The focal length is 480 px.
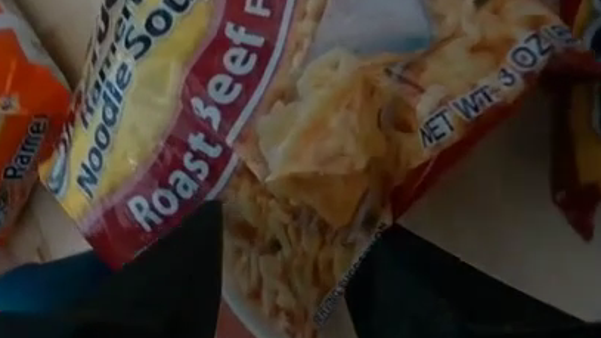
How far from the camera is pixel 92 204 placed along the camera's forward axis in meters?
0.124

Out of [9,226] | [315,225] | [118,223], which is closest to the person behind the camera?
[315,225]

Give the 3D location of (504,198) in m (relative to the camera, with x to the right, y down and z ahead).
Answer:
(0.049, 0.007, 0.123)

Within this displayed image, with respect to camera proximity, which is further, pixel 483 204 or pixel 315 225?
pixel 483 204

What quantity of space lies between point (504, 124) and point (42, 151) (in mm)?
152

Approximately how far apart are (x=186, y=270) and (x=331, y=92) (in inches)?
1.62

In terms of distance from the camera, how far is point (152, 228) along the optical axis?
0.117 meters

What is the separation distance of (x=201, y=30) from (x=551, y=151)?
0.083 m

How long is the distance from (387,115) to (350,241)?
0.024m

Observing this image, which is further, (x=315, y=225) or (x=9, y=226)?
(x=9, y=226)

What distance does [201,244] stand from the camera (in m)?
0.080

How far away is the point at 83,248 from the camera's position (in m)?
0.200

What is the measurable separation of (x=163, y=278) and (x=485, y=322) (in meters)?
0.042

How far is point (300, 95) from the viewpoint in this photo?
92 mm

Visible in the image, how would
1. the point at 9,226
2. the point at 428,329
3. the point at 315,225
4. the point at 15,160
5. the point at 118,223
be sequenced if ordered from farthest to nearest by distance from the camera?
the point at 9,226, the point at 15,160, the point at 118,223, the point at 315,225, the point at 428,329

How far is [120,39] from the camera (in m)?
0.108

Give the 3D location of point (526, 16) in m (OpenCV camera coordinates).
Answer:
(0.037, -0.025, 0.082)

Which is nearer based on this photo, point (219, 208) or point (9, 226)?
point (219, 208)

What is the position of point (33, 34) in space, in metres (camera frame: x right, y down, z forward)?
(-0.102, -0.051, 0.169)

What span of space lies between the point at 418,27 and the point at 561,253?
0.068 metres

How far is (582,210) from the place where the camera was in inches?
4.50

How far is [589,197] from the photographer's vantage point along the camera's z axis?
109 millimetres

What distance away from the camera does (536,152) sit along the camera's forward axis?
0.117 metres
